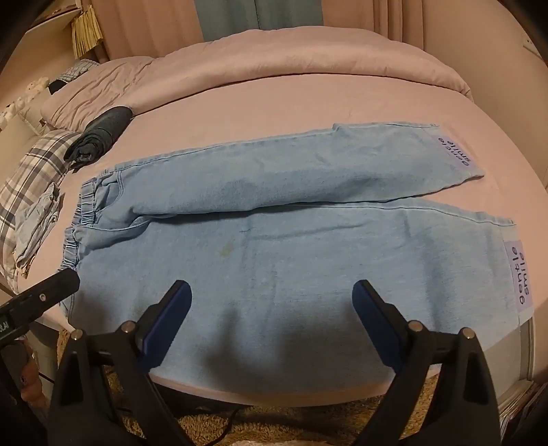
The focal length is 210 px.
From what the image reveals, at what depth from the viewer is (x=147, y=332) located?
0.063 m

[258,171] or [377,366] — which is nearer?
[377,366]

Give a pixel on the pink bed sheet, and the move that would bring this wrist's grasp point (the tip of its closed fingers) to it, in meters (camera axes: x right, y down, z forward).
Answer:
[260, 113], offset (-0.030, -0.248, 0.235)

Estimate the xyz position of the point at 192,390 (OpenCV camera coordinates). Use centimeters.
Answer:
(-7.4, 14.8, 13.3)

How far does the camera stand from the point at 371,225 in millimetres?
193

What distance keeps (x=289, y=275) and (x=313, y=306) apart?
0.035m

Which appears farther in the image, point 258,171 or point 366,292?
point 258,171

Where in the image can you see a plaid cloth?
(30, 171)

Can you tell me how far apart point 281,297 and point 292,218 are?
7.9 cm

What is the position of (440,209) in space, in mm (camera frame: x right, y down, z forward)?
(191, -17, 187)

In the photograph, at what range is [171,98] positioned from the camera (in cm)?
52.5

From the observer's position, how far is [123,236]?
0.226 metres

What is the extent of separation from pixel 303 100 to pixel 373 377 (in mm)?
452

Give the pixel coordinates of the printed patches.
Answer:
(518, 274)

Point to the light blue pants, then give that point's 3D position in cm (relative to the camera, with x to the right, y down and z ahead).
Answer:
[274, 247], at (-0.1, 2.2, 19.7)

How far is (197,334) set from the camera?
160 mm

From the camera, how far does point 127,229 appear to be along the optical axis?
8.83 inches

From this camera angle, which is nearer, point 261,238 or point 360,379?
point 360,379

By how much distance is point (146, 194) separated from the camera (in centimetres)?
23.3

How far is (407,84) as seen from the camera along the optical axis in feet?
1.341

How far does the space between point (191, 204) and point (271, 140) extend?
0.160 m
